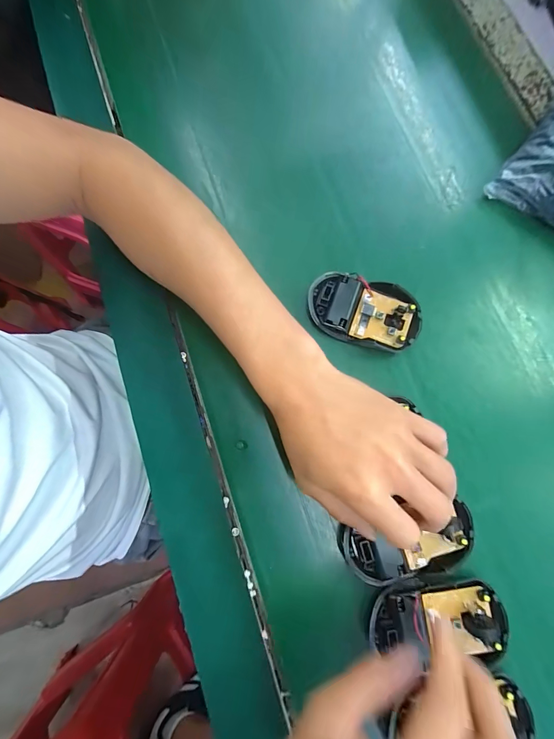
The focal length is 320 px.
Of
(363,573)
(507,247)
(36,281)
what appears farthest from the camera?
(36,281)

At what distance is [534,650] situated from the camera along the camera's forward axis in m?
0.240

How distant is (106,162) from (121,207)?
0.029m

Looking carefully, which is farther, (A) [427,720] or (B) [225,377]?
(B) [225,377]

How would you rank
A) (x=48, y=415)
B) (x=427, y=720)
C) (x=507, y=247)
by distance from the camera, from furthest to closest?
1. (x=507, y=247)
2. (x=48, y=415)
3. (x=427, y=720)

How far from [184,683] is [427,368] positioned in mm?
836

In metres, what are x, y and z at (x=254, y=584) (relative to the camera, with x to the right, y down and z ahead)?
(-0.017, 0.162, 0.243)

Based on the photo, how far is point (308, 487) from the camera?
0.211 m

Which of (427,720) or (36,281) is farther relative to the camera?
(36,281)

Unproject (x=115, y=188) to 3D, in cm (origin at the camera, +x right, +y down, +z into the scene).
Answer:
(-11.0, -12.3, 21.9)

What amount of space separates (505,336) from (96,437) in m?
0.417

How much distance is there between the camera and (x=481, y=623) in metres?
0.218

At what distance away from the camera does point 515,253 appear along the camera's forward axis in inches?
13.87

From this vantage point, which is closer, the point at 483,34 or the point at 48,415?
the point at 48,415

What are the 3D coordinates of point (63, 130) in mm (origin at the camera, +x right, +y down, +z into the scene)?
(-144, -161, 218)

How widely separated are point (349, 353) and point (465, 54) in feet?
1.225

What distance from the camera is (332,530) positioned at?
24.8 cm

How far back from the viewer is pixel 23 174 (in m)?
0.211

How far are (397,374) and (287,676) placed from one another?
0.783 ft

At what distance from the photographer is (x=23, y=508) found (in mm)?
267

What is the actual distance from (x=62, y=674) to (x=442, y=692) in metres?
0.997

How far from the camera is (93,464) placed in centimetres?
35.0

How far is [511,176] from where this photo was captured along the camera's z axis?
303 mm
